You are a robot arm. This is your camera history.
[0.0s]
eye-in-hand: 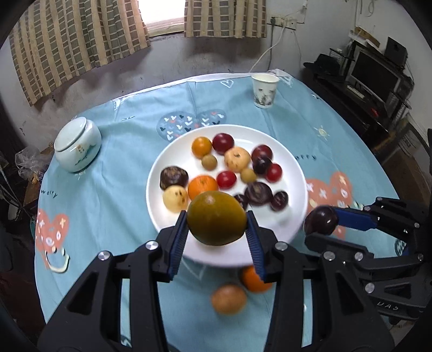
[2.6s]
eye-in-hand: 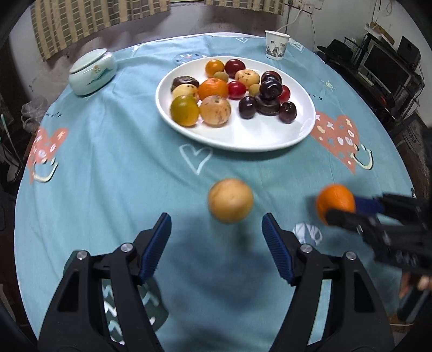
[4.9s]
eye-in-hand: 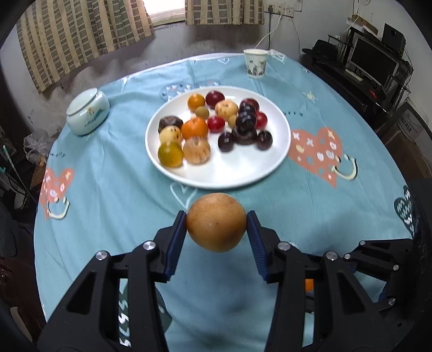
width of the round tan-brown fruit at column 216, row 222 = 4.4cm
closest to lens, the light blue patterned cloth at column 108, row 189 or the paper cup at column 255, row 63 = the light blue patterned cloth
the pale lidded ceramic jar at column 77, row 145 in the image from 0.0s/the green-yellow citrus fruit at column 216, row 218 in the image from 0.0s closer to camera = the green-yellow citrus fruit
